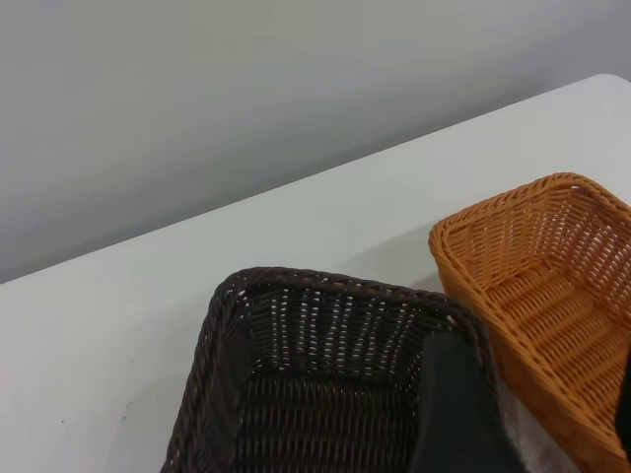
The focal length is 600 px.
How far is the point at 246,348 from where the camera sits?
1.695ft

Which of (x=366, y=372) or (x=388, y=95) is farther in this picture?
(x=388, y=95)

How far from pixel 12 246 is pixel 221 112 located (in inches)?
11.00

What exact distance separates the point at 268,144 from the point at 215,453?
1.367 feet

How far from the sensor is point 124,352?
0.55m

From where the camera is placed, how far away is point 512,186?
2.451 feet

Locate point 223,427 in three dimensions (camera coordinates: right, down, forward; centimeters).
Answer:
(-7.5, 14.0, 46.2)

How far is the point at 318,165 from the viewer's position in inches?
32.44

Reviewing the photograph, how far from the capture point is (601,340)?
0.57 m

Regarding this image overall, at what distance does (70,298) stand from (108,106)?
194 millimetres

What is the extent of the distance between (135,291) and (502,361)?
1.146ft

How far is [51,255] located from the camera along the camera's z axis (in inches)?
28.45

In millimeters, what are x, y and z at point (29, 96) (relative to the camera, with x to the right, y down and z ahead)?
(-270, -137, 563)

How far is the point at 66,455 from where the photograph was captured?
1.576ft

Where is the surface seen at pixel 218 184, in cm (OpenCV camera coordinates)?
(-13.1, -7.5, 76.2)

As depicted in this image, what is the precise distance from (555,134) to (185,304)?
0.54 metres

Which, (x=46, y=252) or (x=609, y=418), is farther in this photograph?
(x=46, y=252)

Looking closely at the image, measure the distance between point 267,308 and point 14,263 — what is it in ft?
1.24

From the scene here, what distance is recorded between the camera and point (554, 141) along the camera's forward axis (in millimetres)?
804

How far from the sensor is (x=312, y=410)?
0.52 metres

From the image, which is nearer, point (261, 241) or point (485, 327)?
point (485, 327)
